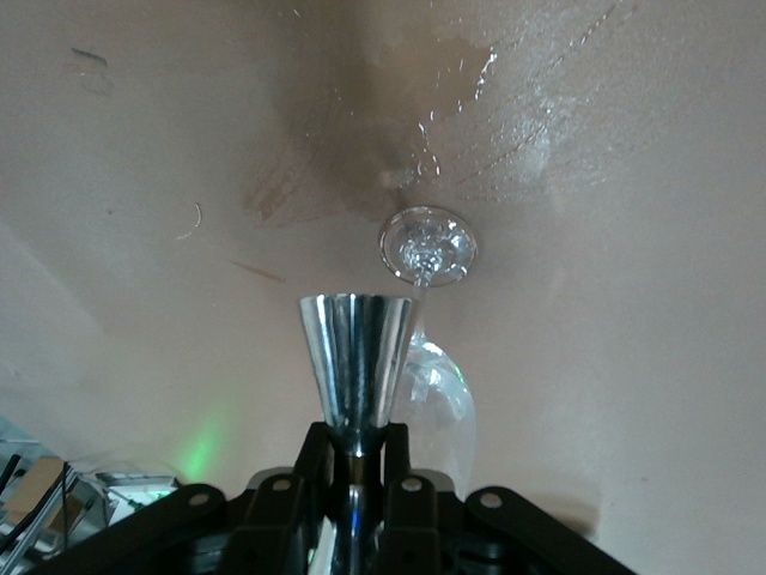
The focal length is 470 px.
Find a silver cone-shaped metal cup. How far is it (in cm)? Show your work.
Position in the image: (357, 332)
Opposite edges: (347, 454), (356, 295)
Apparent size = √((356 − 347)² + (454 − 295)²) = 159 px
Real size ≈ 4.8 cm
Distance from the camera = focal length × real size ÷ apparent size = 470 × 4.8 ÷ 159 = 14.2 cm
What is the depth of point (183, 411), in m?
0.557
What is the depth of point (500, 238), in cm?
31.3
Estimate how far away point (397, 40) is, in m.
0.238
